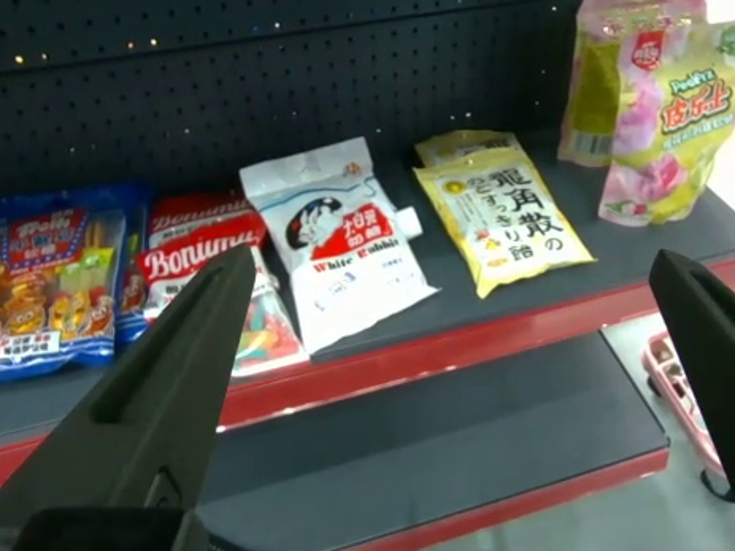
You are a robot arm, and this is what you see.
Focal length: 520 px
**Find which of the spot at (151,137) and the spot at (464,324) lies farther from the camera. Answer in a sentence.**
The spot at (151,137) is the farther one.

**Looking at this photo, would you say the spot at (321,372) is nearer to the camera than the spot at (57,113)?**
Yep.

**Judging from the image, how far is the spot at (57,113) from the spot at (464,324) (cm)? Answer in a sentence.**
I get 45.9 cm.

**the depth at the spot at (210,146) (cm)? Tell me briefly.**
Somewhere near 62.1 cm.

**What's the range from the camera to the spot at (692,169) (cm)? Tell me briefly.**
Roughly 52.5 cm from the viewpoint.

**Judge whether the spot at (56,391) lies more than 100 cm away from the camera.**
Nope.

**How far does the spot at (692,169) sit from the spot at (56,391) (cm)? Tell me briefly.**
Approximately 64.5 cm.

